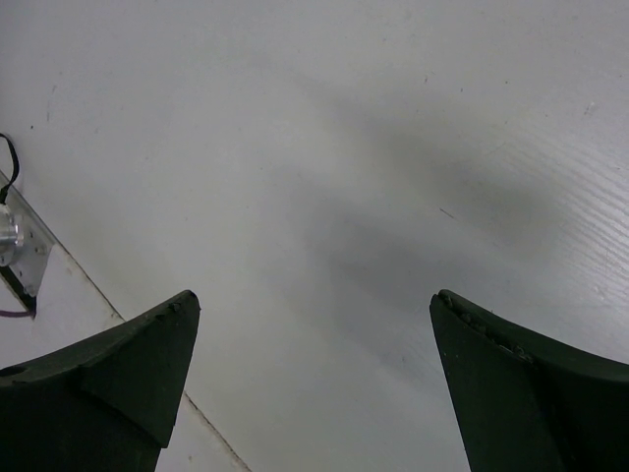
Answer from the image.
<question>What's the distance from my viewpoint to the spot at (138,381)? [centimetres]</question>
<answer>9.8 centimetres</answer>
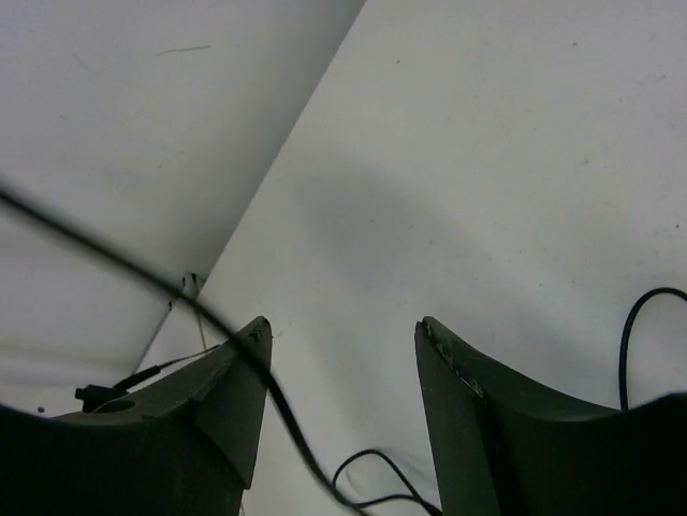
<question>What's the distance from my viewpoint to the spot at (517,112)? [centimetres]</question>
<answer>32.9 centimetres</answer>
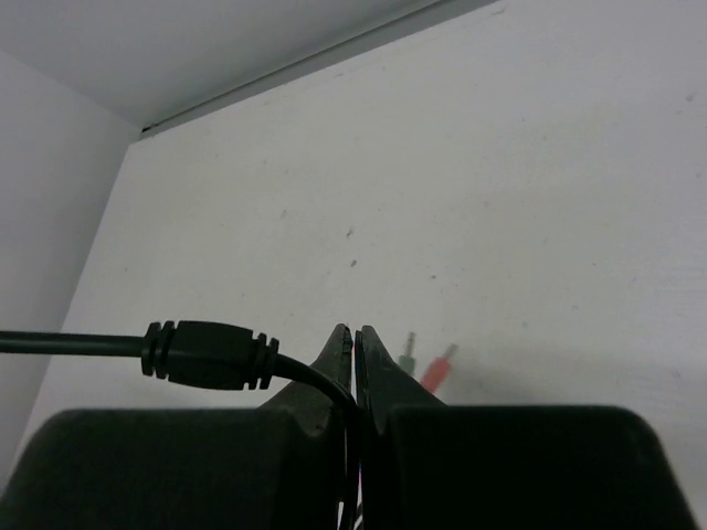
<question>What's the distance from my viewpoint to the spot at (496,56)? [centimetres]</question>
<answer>30.2 centimetres</answer>
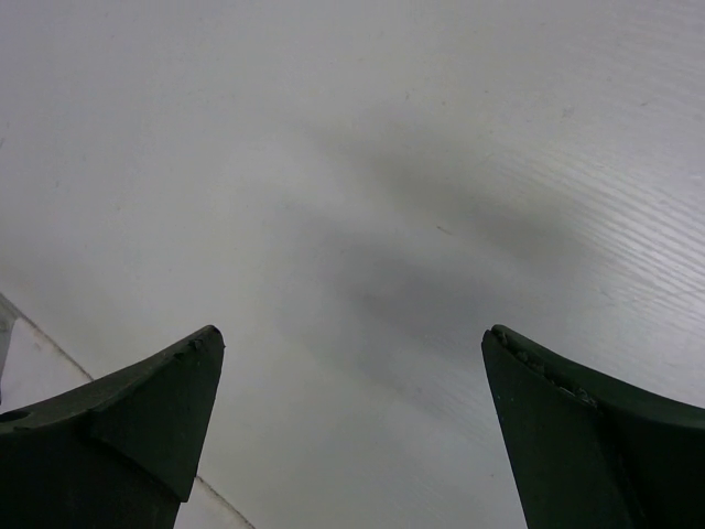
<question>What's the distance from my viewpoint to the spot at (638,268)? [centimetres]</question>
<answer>20.7 centimetres</answer>
